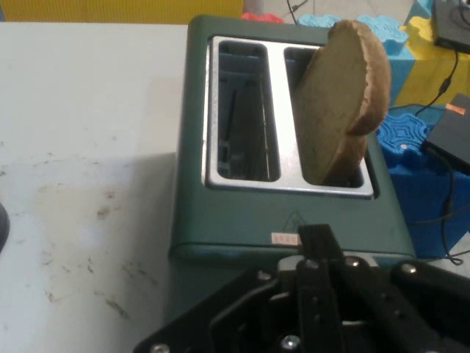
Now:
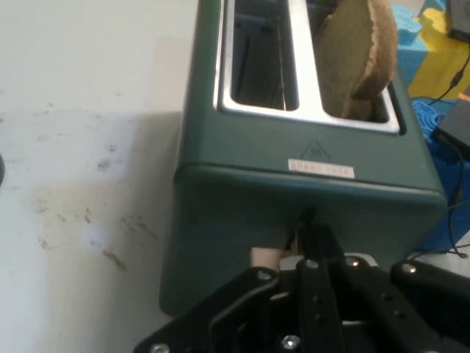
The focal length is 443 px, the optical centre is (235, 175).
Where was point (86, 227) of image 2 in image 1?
[89, 277]
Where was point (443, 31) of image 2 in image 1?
[429, 39]
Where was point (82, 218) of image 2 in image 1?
[85, 268]
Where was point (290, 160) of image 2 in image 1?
[273, 233]
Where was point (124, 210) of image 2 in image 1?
[124, 257]
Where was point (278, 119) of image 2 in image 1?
[261, 191]
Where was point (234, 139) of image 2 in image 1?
[222, 215]
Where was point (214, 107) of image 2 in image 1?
[202, 182]
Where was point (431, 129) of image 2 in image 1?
[420, 141]
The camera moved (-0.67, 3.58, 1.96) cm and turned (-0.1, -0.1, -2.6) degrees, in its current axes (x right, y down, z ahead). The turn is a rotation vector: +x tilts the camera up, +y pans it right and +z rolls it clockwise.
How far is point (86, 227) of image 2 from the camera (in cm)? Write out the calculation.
Match in image 1: (89, 277)
Lens distortion: small
With the camera's turn undone = (89, 277) rotated by (0.1, 0.1, 2.6) degrees = (85, 269)
Shift in y = 269 − 227 = 42 px
Pixels from centre = 269 − 175 = 94 px
Depth = (focal length × move down − pixels from centre × move ahead) / shift = (443 × 3.58 − 94 × 1.96) / 42 = (1585.94 − 184.24) / 42 = 1401.7 / 42 = 33.4 cm
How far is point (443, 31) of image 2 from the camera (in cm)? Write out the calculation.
Match in image 1: (429, 39)
Lens distortion: small
With the camera's turn undone = (429, 39) rotated by (0.1, 0.1, 2.6) degrees = (436, 47)
Shift in y = 47 − 31 = 16 px
Pixels from centre = 47 − 175 = -128 px
Depth = (focal length × move down − pixels from centre × move ahead) / shift = (443 × 3.58 − (-128) × 1.96) / 16 = (1585.94 − (-250.88)) / 16 = 1836.82 / 16 = 114.8 cm
